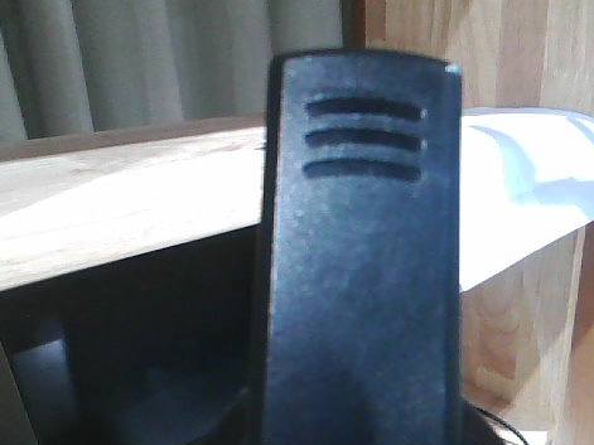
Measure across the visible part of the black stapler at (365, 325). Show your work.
True span ≈ 2.9 cm
Edge pixels: (257, 325), (458, 325)
Apparent span = 458 − 257 = 201 px
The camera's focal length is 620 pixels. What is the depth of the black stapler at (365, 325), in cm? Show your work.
Depth = focal length × true span / apparent span = 620 × 2.9 / 201 = 8.9 cm
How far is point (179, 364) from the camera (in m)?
0.603
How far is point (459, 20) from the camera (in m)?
0.684
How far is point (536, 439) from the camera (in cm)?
75.1
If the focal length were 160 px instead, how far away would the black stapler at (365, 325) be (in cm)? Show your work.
Depth = focal length × true span / apparent span = 160 × 2.9 / 201 = 2.3 cm
